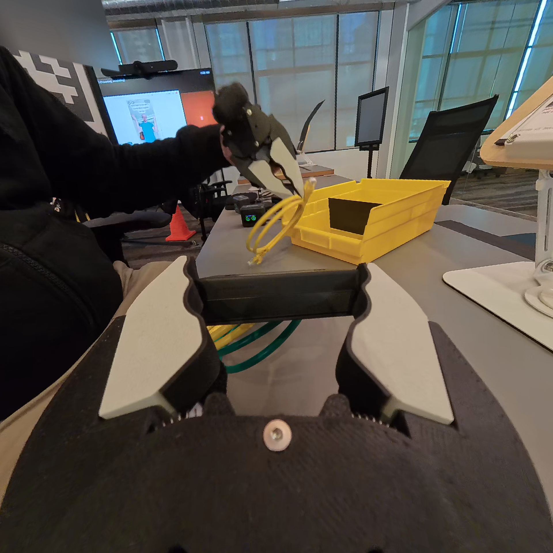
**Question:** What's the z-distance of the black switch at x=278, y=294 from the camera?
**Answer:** The depth is 118 mm.

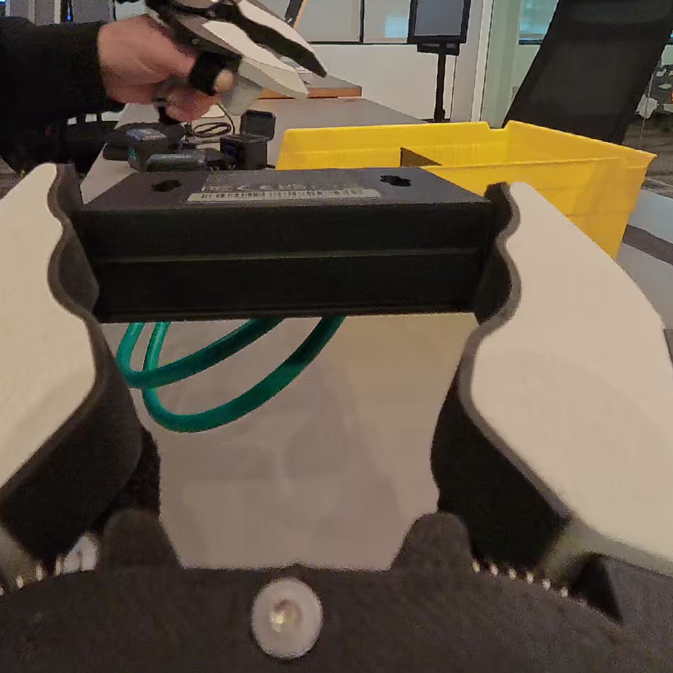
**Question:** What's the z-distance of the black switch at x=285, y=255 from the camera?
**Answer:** The depth is 116 mm.

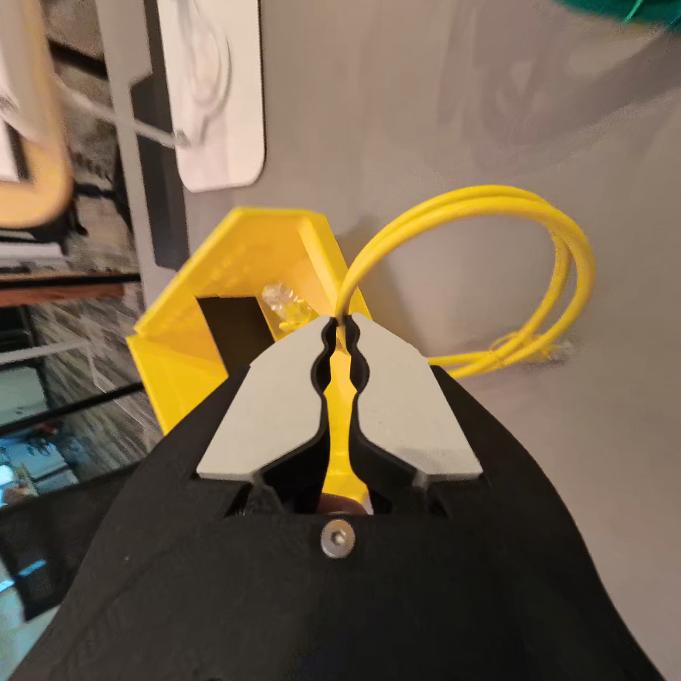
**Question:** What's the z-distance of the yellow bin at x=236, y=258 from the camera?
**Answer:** The depth is 243 mm.

